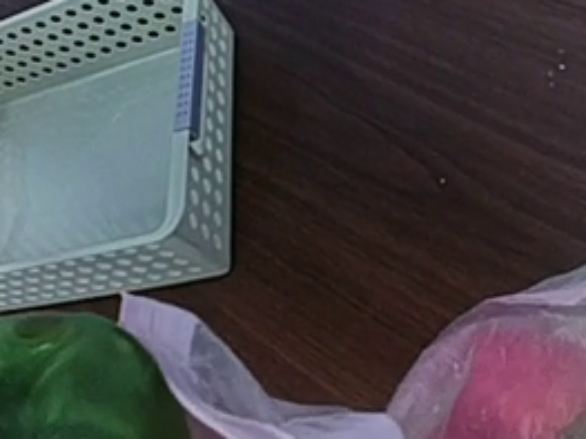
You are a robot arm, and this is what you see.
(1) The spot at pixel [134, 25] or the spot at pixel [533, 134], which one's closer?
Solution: The spot at pixel [533, 134].
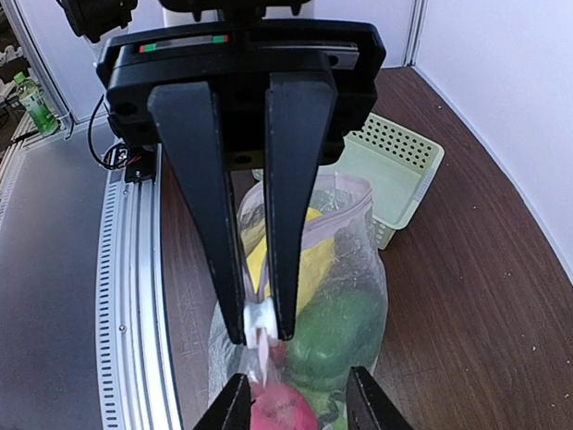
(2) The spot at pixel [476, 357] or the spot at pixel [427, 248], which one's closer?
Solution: The spot at pixel [476, 357].
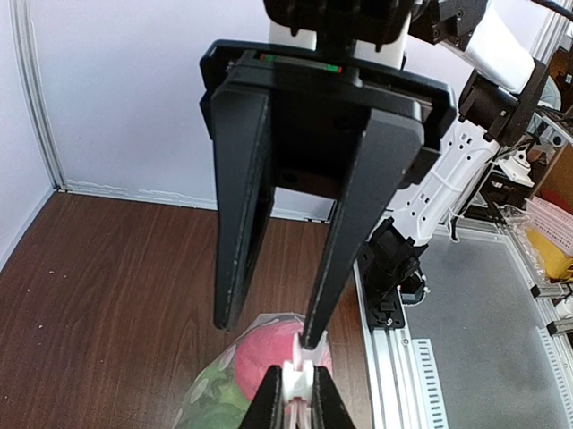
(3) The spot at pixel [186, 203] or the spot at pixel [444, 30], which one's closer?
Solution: The spot at pixel [444, 30].
